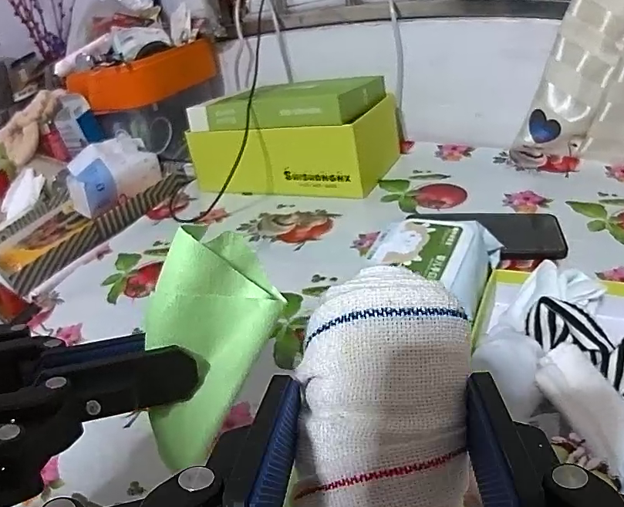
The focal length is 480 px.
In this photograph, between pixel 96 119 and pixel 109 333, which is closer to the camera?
pixel 109 333

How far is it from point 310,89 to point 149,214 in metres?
0.290

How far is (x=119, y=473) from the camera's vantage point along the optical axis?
300 mm

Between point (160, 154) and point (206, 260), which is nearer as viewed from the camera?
point (206, 260)

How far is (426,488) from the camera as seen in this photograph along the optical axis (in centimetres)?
9.7

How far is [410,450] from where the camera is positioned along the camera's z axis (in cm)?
9.7

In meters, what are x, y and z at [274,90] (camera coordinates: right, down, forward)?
(-0.056, -0.225, 0.632)

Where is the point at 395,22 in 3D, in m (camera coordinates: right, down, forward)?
(0.110, -0.331, 0.615)

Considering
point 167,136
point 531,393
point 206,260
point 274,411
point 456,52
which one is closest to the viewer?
point 274,411

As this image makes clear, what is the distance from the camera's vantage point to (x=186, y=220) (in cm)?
62.2

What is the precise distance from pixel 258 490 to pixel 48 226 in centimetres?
80.9

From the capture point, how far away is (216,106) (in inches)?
24.05

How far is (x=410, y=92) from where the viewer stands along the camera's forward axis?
0.664 metres

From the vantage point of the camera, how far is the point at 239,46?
78.9 cm

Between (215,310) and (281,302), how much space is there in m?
0.024

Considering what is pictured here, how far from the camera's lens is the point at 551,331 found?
0.862 ft

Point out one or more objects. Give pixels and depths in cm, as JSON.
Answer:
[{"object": "black phone", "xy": [522, 234], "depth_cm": 43.5}, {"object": "orange bin", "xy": [140, 87], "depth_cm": 70.8}]

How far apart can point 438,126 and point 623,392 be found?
20.29 inches
